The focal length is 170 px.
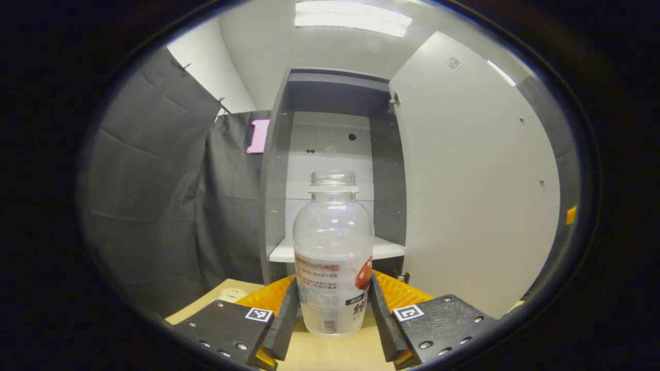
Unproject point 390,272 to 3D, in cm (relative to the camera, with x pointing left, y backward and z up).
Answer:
(-20.0, -44.1, -31.4)

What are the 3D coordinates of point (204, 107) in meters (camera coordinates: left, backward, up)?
(0.996, -0.891, 0.733)

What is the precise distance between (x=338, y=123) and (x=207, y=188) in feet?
3.07

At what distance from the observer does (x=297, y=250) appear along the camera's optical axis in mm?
108

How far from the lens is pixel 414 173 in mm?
373

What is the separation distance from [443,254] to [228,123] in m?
1.58

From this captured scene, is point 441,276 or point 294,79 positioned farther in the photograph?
point 294,79

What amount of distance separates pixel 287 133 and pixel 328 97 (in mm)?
236

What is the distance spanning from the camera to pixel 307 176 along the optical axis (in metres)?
0.66

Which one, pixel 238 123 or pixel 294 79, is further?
pixel 238 123

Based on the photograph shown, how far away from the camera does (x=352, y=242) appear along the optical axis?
0.10 meters

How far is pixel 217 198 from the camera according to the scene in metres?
0.88

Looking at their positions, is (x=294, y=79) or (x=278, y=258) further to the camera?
(x=294, y=79)

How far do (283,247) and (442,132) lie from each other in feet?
1.72

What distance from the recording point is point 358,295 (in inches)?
3.90

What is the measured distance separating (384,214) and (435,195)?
0.29 meters

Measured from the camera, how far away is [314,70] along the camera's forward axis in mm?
447

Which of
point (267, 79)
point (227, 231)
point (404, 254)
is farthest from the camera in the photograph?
point (267, 79)

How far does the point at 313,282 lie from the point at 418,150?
38.8cm

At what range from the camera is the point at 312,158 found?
68.3 centimetres

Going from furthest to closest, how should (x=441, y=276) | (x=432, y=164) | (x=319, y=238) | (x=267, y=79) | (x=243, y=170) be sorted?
(x=267, y=79), (x=243, y=170), (x=432, y=164), (x=441, y=276), (x=319, y=238)

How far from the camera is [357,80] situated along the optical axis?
1.535 ft

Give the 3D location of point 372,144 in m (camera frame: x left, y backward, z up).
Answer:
(-0.200, -0.710, 0.225)
